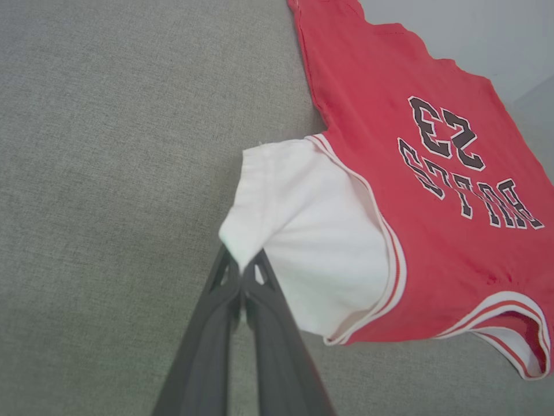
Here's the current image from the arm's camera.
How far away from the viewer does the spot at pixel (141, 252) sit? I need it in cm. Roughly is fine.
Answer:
17 cm
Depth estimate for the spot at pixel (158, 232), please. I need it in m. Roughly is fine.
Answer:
0.17 m
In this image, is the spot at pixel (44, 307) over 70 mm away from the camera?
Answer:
yes
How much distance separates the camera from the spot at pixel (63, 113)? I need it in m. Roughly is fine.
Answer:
0.18 m
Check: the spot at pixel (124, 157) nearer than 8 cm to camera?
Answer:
no
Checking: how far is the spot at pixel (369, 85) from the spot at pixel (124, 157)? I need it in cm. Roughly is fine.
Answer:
23 cm
